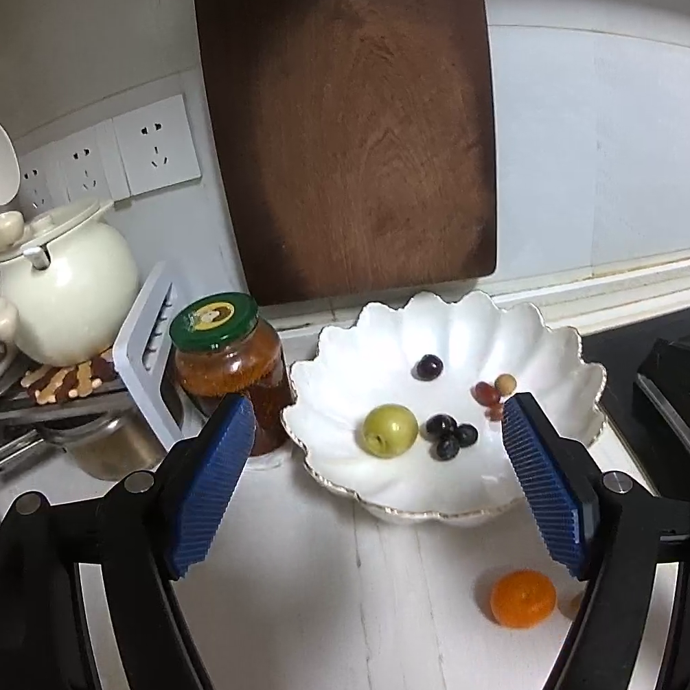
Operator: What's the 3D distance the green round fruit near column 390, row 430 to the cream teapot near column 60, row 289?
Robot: about 30.8 cm
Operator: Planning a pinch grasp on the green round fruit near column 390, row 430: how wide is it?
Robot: about 5.3 cm
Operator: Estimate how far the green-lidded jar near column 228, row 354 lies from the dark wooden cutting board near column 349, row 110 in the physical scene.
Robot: about 23.9 cm
